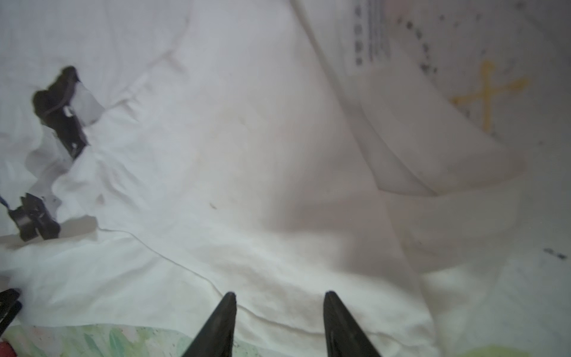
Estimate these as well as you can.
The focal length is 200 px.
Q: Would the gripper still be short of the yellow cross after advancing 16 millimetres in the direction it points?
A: Yes.
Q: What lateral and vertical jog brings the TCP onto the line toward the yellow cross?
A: The lateral and vertical move bringing the gripper in line with the yellow cross is 81 millimetres to the right and 80 millimetres up.
